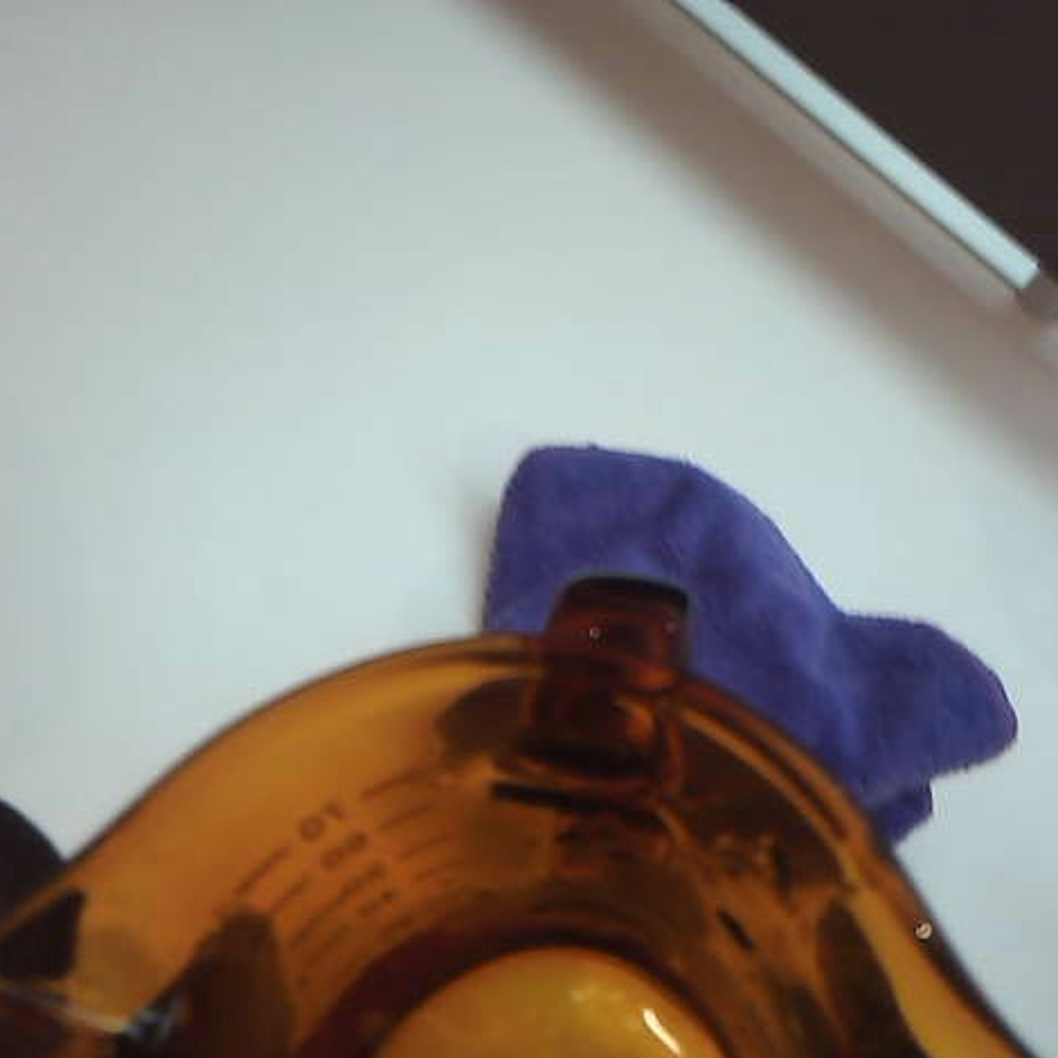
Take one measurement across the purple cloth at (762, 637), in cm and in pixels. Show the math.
True span ≈ 15.0 cm
Opposite edges: (502, 501), (988, 756)
Span in the image = √((988 − 502)² + (756 − 501)²) = 549 px
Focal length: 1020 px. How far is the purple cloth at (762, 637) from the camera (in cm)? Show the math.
Distance = focal length × true span / span in the image = 1020 × 15.0 / 549 = 27.9 cm
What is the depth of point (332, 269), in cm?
34.4
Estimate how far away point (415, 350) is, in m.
0.339
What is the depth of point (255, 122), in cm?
36.7
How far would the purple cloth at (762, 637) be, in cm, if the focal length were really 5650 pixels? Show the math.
Distance = focal length × true span / span in the image = 5650 × 15.0 / 549 = 154.4 cm
